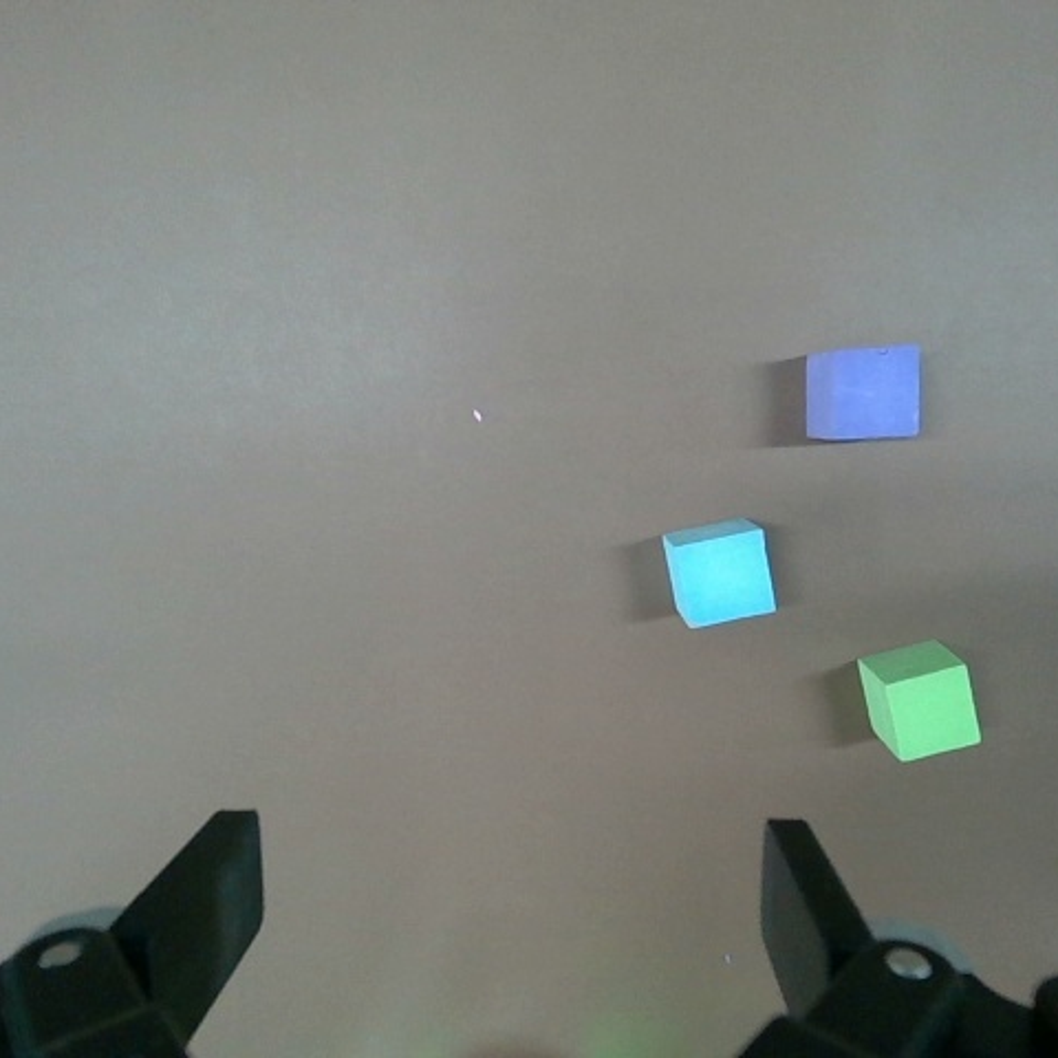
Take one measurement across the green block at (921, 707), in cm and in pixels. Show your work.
True size ≈ 8.3 cm
Endpoints: (907, 646), (933, 755)
Size in pixels = √((933 − 907)² + (755 − 646)²) = 112 px
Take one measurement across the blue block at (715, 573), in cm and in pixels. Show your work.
True size ≈ 6.6 cm
Endpoints: (673, 582), (768, 563)
Size in pixels = √((768 − 673)² + (582 − 563)²) = 97 px
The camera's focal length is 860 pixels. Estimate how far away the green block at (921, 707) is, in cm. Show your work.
Distance = focal length × true size / size in pixels = 860 × 8.3 / 112 = 63.7 cm
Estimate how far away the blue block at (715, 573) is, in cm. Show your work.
Distance = focal length × true size / size in pixels = 860 × 6.6 / 97 = 58.5 cm
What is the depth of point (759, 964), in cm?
68.9
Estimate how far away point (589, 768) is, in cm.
66.2
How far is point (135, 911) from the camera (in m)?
0.116
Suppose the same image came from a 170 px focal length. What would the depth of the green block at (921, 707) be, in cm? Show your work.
Distance = focal length × true size / size in pixels = 170 × 8.3 / 112 = 12.6 cm
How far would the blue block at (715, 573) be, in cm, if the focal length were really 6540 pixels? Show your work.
Distance = focal length × true size / size in pixels = 6540 × 6.6 / 97 = 445.0 cm
